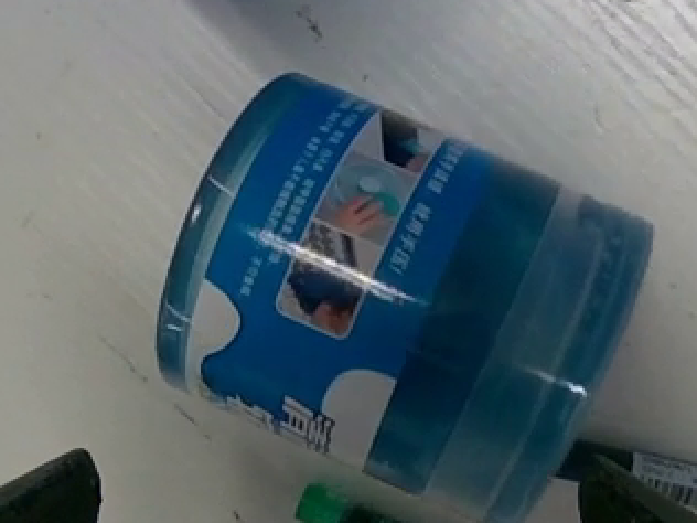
Distance from camera to the blue-white tape roll @ (393, 310): does it exceed 5 cm? Answer: Yes.
Distance from camera to the spot at (499, 241): does it exceed 6 cm? Answer: Yes.
Distance from camera to the spot at (462, 12): does it exceed 40 cm? Answer: No.
Distance from camera to the spot at (543, 9): does it exceed 40 cm? Answer: No.
